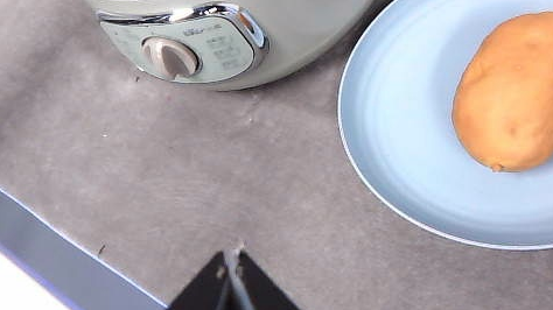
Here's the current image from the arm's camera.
teleop here, will the knob fit between the pads at 8cm open?
A) No B) Yes
B)
what depth is the plate at
A) 20cm B) 37cm C) 68cm
B)
How much distance lies between the potato at <518, 92> and the knob at <173, 60>, point to point?
A) 65cm B) 113cm C) 37cm D) 21cm
D)
Which is farther from the spot the photo was taken from, the knob or the potato?
A) the knob B) the potato
A)
